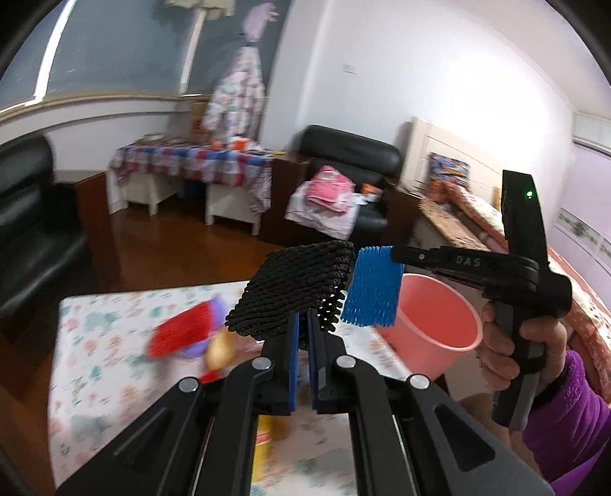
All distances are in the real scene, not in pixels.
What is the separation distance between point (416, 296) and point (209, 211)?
1.459 metres

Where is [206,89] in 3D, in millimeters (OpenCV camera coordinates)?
(-946, -1661, 1707)

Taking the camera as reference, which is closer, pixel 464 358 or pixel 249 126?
pixel 464 358

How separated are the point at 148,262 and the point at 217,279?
443 millimetres

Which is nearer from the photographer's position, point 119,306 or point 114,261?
point 119,306

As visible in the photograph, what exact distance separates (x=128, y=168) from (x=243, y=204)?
101.7cm

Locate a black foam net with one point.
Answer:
(296, 292)

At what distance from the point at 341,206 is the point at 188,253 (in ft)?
3.045

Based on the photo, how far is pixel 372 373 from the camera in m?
0.071

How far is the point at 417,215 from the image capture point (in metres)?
1.290

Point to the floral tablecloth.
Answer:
(107, 363)

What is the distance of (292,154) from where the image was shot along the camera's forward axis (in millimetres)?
1587

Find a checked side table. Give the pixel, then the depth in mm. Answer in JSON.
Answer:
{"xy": [191, 160], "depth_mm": 1295}

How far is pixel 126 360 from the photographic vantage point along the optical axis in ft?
0.723

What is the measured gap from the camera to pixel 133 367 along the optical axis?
0.713 ft

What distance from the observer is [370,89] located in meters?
1.526

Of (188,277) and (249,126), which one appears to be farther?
(249,126)

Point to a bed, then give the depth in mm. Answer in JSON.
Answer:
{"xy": [477, 214], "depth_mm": 1061}

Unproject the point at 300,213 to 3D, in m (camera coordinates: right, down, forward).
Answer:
(-0.020, -0.260, 1.324)

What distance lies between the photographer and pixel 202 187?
1.893 m

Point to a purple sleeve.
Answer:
(565, 412)

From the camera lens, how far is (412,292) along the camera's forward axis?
1.666ft

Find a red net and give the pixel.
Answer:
[180, 336]
